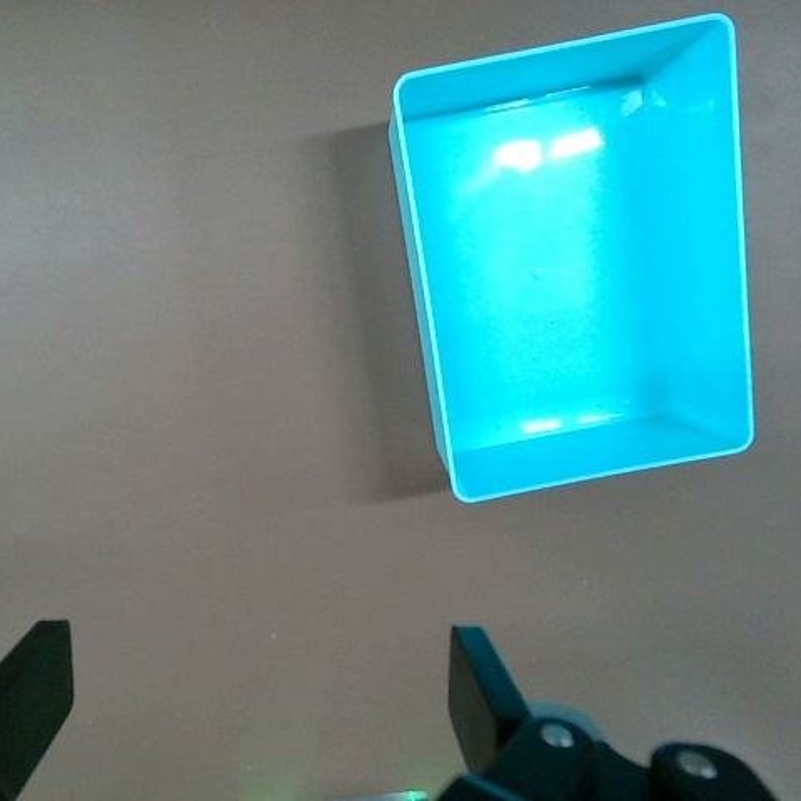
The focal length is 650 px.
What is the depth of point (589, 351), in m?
0.595
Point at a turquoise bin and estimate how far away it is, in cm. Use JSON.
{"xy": [569, 182], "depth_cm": 56.5}
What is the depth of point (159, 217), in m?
0.565
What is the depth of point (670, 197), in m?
0.544
